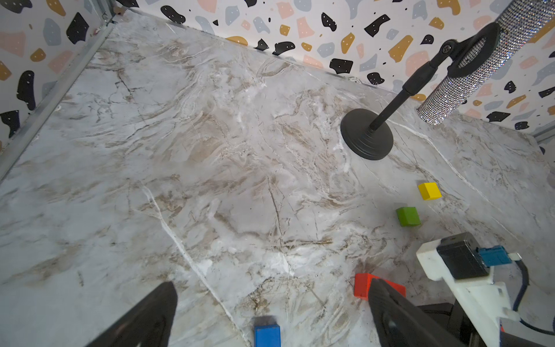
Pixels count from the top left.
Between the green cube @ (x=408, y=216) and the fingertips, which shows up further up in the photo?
the green cube @ (x=408, y=216)
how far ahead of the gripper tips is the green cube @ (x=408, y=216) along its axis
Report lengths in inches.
about 8.5 inches
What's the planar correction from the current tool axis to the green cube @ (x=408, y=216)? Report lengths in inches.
right: 9.4 inches, down: 4.5 inches
